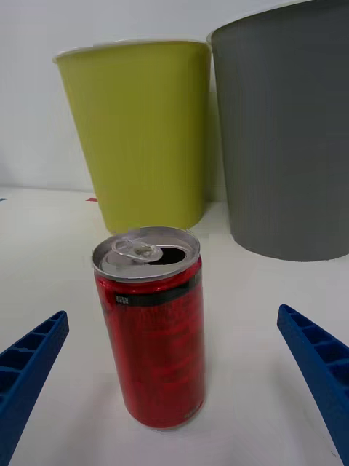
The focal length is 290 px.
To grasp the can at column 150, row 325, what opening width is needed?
approx. 4.8 cm

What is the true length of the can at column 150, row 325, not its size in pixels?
approx. 11.2 cm

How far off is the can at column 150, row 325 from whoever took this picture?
approx. 12.7 cm

